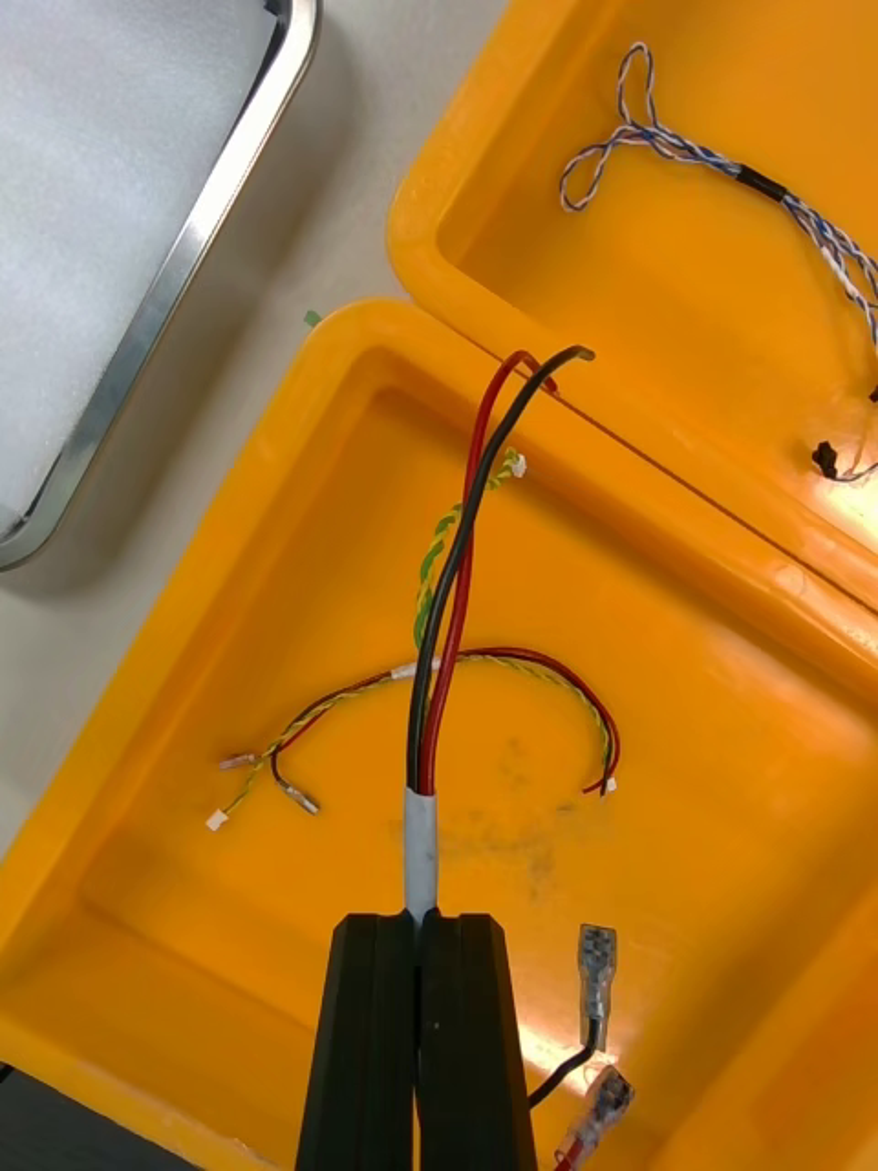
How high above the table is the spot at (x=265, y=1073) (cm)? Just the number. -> 4.7
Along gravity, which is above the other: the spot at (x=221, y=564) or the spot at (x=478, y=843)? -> spot at (x=221, y=564)
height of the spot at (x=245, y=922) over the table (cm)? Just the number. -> 1.5
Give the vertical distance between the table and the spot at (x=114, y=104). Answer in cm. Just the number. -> 0.0
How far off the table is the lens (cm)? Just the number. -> 30.3
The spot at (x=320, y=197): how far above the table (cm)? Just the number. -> 0.0
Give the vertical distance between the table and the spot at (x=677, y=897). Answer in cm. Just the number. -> 2.9
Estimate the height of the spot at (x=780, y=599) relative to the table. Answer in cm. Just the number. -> 8.5
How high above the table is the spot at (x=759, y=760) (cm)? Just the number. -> 2.8
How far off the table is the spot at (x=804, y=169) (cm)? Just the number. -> 1.7
